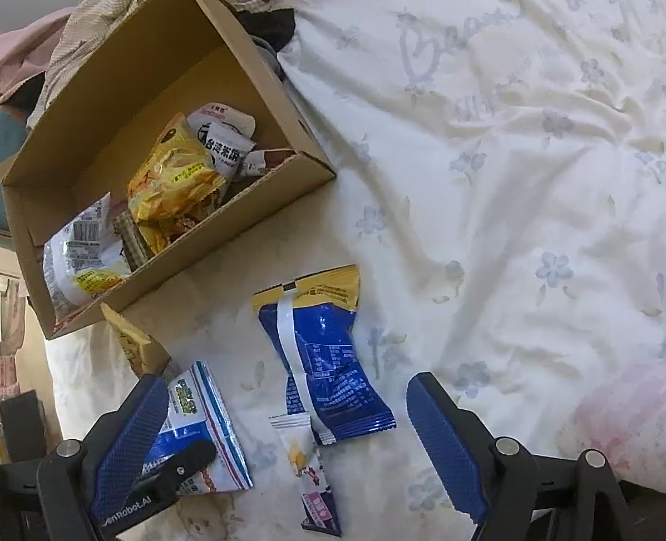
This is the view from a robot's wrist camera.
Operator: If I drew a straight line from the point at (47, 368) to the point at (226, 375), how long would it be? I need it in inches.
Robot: around 68.3 inches
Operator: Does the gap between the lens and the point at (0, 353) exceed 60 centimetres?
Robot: yep
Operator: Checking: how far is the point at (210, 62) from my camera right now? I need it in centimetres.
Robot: around 26.7 centimetres
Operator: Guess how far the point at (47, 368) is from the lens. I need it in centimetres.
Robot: around 124.1 centimetres
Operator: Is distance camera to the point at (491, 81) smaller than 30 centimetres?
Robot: yep
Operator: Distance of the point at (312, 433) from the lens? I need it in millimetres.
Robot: around 182 millimetres
